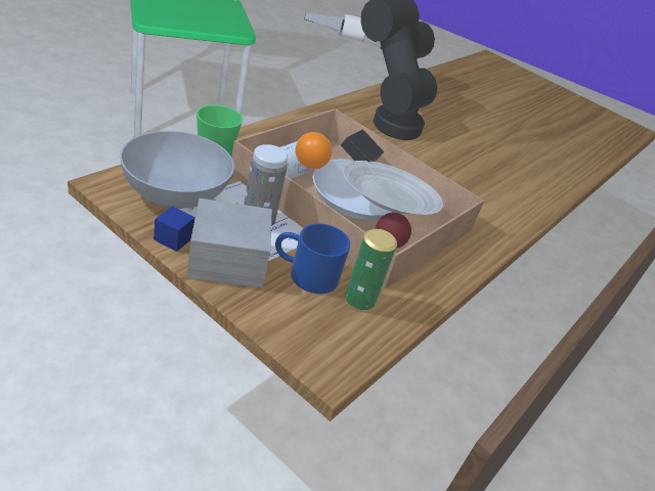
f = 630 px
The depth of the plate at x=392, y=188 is 1.23 m.
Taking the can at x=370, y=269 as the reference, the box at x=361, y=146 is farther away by 0.30 m.
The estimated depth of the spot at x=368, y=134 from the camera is 1.36 m.
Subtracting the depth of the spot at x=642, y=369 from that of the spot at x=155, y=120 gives 0.55 m.
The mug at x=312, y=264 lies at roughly 0.99 m from the camera.
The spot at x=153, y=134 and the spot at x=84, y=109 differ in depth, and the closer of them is the spot at x=153, y=134.
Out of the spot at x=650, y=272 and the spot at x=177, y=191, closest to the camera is the spot at x=177, y=191.
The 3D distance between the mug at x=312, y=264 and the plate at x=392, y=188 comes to 0.31 m.
